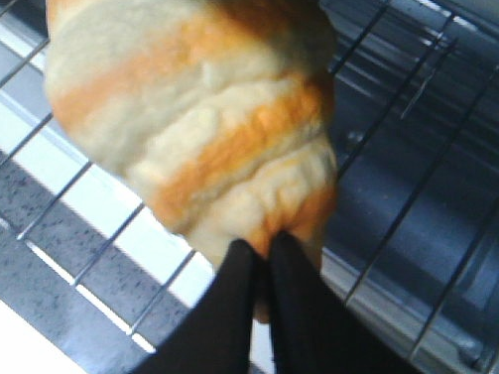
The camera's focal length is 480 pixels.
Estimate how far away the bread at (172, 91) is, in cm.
12.1
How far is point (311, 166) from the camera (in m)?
0.12
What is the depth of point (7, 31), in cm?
22.8
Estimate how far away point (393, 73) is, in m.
0.25
